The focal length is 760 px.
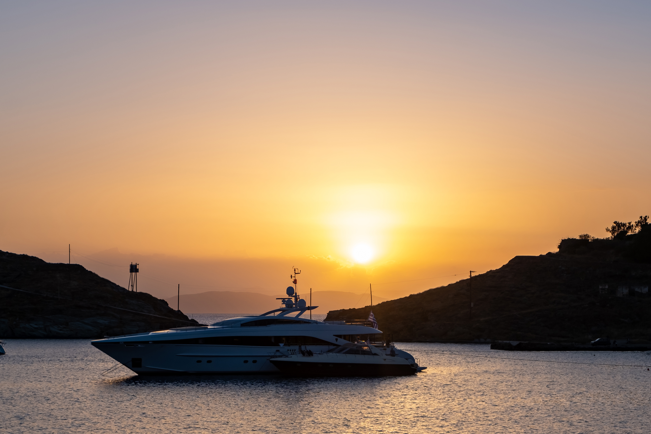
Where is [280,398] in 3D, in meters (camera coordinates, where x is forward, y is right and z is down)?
(53.69, -3.18, 12.91)

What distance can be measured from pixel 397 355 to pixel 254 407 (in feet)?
86.7

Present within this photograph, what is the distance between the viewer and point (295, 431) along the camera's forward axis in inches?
1570

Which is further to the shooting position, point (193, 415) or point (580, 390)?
point (580, 390)

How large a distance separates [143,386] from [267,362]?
11255 millimetres

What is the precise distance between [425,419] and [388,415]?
257 centimetres

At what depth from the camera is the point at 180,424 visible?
137 feet

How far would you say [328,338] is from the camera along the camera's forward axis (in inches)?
2696

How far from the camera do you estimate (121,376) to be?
71.9 m

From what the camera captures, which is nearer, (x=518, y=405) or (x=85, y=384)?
(x=518, y=405)

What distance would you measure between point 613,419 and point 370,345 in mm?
28800

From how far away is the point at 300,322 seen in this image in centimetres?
6880

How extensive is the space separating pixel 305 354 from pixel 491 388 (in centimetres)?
1618

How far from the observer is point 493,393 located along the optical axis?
60361mm

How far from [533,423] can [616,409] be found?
9749mm

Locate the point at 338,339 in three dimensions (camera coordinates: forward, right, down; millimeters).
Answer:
(69074, 1126, 11147)

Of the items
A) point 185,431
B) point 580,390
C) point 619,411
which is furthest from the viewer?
point 580,390

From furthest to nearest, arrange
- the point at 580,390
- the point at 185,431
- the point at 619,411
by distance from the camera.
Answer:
the point at 580,390 → the point at 619,411 → the point at 185,431

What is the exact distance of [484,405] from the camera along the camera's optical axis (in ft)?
173

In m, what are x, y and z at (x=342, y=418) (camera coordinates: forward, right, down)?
(44.88, 0.97, 11.96)

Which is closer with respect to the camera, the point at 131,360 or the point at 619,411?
the point at 619,411

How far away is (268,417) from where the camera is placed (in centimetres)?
4486

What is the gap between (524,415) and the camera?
47.6m
